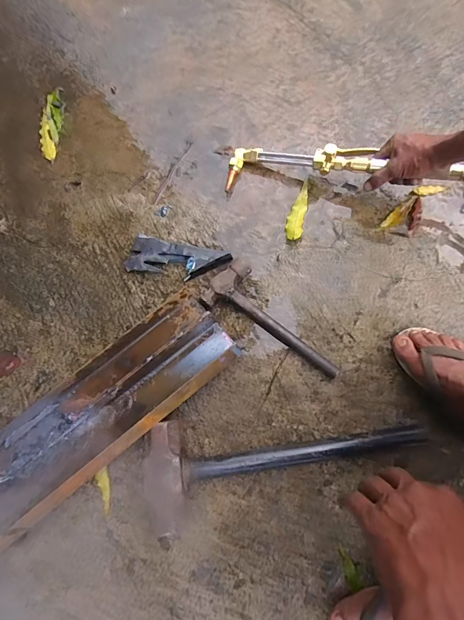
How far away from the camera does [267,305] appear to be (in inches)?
24.50

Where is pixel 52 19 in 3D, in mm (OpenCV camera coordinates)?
(-395, -636, 775)

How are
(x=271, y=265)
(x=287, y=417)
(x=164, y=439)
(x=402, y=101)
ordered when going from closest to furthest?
(x=164, y=439), (x=287, y=417), (x=271, y=265), (x=402, y=101)

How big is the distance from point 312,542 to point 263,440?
16.4 centimetres

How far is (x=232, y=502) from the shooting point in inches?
21.56

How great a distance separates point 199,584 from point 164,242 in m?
0.560

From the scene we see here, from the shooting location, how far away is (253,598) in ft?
1.684

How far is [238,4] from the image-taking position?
785 millimetres

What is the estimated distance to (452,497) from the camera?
26.2 cm

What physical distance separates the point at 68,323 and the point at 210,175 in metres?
0.388

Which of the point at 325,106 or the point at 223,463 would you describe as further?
the point at 325,106

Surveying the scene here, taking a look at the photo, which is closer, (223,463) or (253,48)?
(223,463)

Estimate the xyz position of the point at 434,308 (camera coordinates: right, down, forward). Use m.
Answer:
(0.354, -0.003, 0.613)

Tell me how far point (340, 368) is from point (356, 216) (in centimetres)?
28.9

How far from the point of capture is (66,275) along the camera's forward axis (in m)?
0.643

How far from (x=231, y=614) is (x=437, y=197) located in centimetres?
78.1

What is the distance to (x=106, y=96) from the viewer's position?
2.409ft

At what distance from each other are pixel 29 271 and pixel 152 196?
10.61 inches

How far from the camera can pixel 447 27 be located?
749 mm

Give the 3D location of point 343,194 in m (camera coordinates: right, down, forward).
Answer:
(0.216, -0.222, 0.681)

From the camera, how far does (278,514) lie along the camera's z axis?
54.0 cm

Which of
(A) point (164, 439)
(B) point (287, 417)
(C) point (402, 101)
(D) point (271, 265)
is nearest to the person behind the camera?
(A) point (164, 439)

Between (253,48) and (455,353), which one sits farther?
(253,48)
